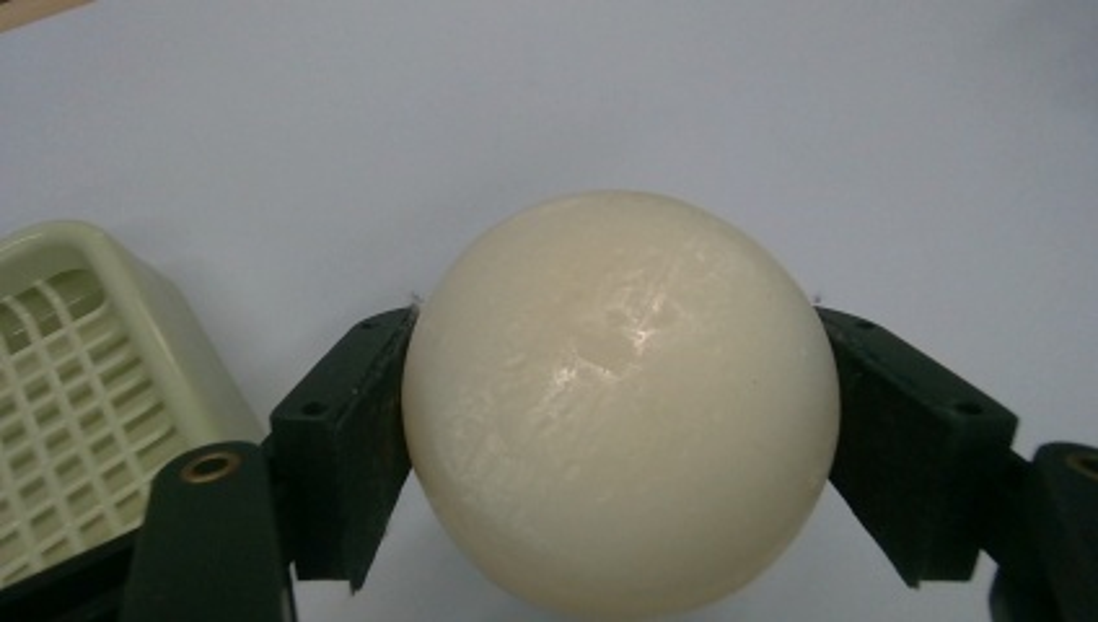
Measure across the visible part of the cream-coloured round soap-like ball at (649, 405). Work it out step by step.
True size ≈ 5.9 cm
Edge pixels: (405, 405), (837, 405)
Size in the image = 837 - 405 = 432 px
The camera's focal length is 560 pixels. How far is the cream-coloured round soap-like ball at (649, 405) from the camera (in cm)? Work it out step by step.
Depth = focal length · true size / size in the image = 560 · 5.9 / 432 = 7.6 cm
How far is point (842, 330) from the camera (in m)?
0.087
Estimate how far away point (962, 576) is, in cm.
7.1
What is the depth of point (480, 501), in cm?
6.9
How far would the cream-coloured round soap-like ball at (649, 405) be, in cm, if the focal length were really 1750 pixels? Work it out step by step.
Depth = focal length · true size / size in the image = 1750 · 5.9 / 432 = 23.9 cm
